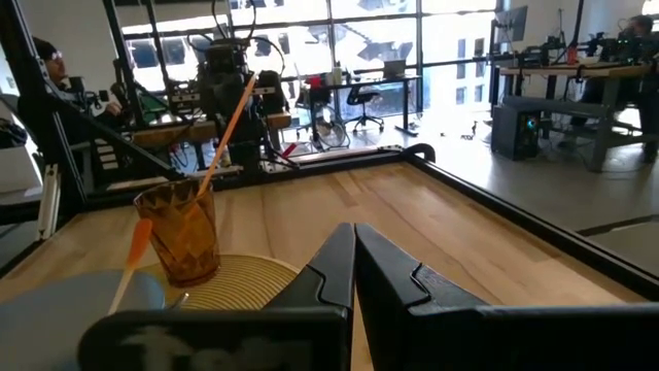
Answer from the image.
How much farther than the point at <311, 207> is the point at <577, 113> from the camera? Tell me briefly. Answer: Close to 2.10 metres.
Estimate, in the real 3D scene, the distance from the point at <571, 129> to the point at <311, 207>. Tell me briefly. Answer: About 3.30 metres apart.
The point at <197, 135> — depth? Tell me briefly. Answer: Roughly 1.65 metres from the viewpoint.
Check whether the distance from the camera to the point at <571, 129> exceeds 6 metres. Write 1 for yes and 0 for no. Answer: 0
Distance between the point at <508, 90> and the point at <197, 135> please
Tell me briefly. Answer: About 3.27 metres apart.
